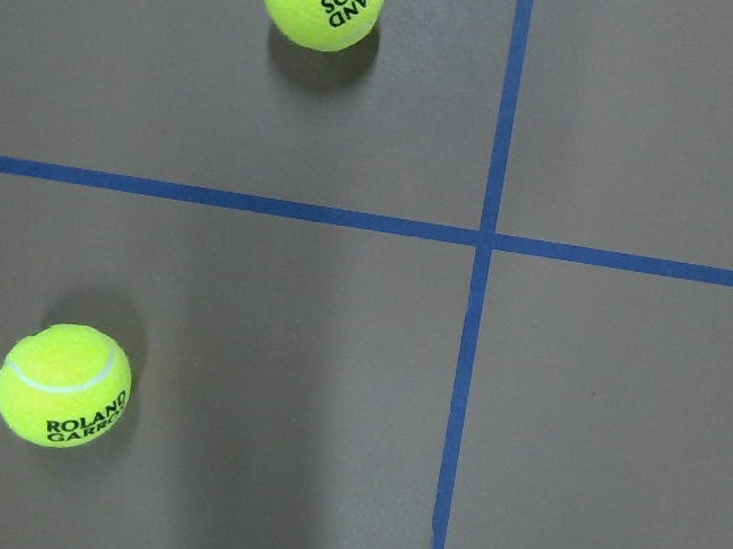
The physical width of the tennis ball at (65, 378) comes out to 6.6 centimetres.
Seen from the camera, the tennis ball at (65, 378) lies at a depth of 31.8 centimetres.
